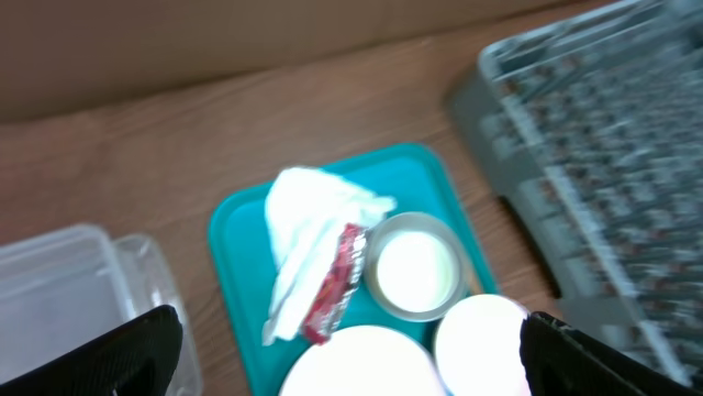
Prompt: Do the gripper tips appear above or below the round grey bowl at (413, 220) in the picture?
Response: Below.

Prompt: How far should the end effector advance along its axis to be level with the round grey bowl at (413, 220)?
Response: Approx. 28.5 cm.

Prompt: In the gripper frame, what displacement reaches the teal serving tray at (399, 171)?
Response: Right 6.0 cm, down 10.2 cm, forward 36.9 cm.

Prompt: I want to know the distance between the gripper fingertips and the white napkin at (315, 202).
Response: Approx. 34.0 cm.

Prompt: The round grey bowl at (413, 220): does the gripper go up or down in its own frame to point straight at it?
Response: Down.

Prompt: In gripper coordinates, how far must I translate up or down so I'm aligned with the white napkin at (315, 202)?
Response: Down 12.2 cm.

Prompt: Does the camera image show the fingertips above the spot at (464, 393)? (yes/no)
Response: Yes.

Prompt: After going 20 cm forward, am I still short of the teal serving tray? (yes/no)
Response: Yes.

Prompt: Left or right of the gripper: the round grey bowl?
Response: Right.

